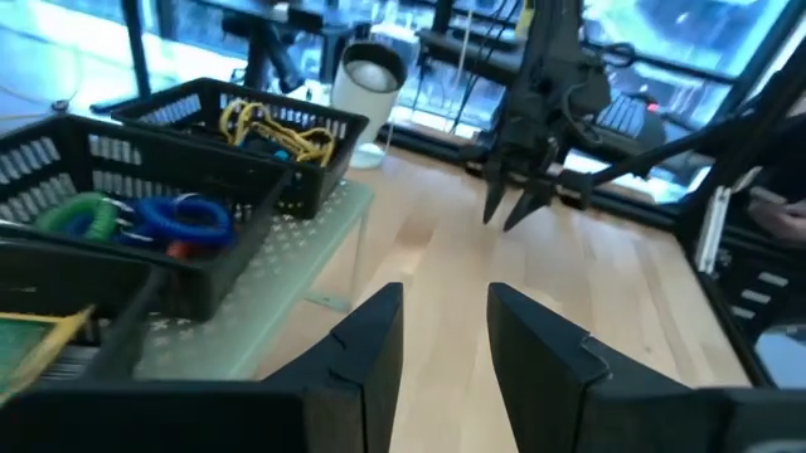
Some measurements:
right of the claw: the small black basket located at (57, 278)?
No.
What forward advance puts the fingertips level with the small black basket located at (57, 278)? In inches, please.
~2.7 in.
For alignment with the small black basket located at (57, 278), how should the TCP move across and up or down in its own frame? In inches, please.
6.7 in left; 1.1 in down.
